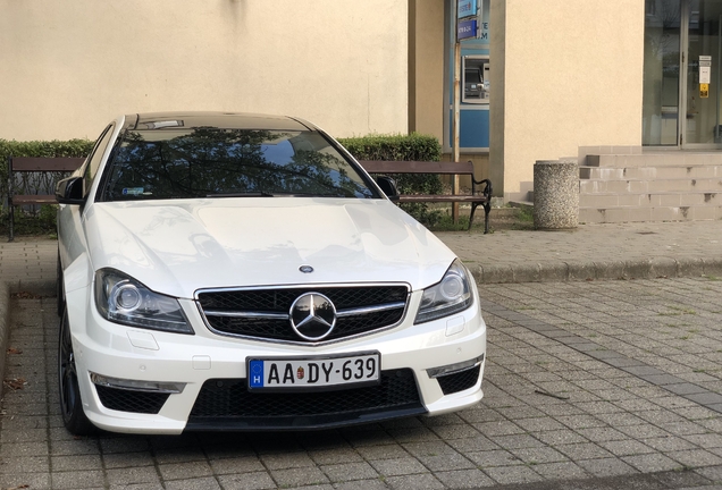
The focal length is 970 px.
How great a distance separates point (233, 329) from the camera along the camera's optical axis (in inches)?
162

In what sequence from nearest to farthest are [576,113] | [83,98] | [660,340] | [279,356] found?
[279,356] < [660,340] < [83,98] < [576,113]

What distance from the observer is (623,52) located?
15.0 m

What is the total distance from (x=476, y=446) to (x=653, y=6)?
15.8 meters

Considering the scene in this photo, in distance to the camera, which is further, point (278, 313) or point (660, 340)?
point (660, 340)

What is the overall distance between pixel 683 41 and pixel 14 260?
45.4 ft

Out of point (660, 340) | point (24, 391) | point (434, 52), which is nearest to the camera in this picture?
point (24, 391)

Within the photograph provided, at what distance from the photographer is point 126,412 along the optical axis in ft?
13.5

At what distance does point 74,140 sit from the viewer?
462 inches

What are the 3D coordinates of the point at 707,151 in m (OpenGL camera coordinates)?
(6.56, 1.77, -18.41)

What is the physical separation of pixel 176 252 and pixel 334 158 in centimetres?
188

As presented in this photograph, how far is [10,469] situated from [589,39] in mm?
12536

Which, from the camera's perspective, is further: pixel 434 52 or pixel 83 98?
pixel 434 52

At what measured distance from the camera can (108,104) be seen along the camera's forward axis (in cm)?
1259

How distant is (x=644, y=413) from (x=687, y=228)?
27.1 ft

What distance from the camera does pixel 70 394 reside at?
448 centimetres

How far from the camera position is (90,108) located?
1253cm

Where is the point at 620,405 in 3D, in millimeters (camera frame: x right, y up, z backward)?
(1365, -845, -5125)

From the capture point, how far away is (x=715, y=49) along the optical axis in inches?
746

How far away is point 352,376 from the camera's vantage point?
13.6ft

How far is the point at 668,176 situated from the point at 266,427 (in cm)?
1138

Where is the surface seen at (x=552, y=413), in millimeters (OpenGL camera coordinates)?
(978, -862, -4980)

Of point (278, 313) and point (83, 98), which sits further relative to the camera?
point (83, 98)
